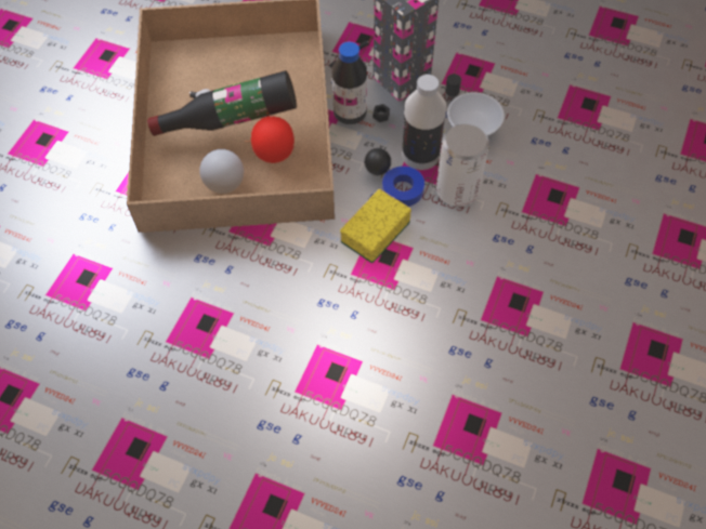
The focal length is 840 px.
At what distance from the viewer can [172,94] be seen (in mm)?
1414

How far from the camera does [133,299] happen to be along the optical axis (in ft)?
4.00

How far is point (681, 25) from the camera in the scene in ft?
4.88

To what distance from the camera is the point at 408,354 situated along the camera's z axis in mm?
1169

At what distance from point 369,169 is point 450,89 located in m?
0.22

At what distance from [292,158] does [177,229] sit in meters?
0.22

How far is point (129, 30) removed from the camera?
149.5cm

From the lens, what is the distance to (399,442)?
1.10 m

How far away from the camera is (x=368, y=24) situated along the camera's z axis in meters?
1.50

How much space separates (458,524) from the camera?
41.31 inches

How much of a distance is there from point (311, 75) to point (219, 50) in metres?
0.17

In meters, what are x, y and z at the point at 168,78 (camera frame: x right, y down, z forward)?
(-0.313, -0.315, 1.432)

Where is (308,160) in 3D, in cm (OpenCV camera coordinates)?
(-7.1, -16.4, 134.0)

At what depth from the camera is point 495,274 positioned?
1.23 meters

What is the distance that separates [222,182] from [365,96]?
27.2 cm

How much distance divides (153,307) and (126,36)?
1.811ft

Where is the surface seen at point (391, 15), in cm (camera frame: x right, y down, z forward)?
(5.7, -37.2, 127.3)

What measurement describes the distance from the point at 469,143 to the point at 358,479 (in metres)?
0.49
